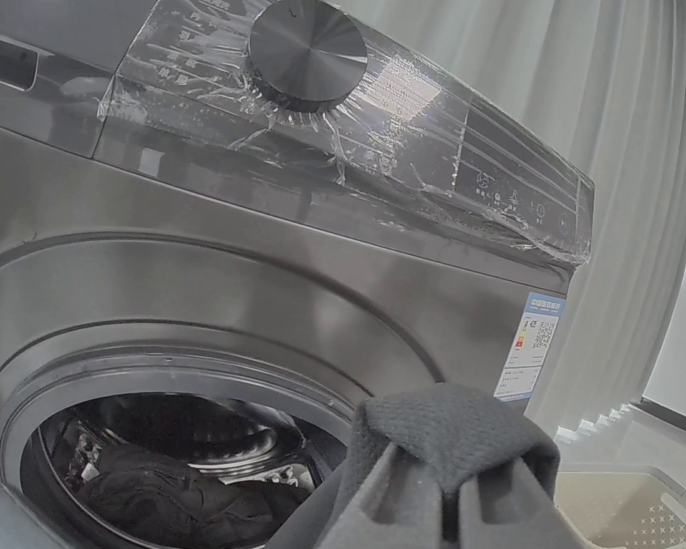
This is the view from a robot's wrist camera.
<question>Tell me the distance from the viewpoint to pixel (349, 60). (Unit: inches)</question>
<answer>5.7</answer>
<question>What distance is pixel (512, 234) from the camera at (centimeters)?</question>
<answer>21.0</answer>
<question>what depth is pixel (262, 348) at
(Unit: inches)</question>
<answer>7.8</answer>
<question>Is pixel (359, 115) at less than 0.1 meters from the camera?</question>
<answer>no</answer>
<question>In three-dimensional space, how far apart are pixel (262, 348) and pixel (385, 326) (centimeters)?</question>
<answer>7.7</answer>
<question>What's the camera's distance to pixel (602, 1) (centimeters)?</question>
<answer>62.0</answer>
